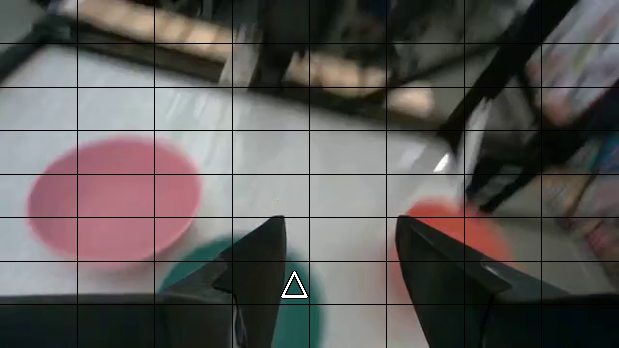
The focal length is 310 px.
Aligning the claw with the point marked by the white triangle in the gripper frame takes 2.9 cm left and 16.2 cm down.
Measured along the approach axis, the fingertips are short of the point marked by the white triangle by 17.2 cm.
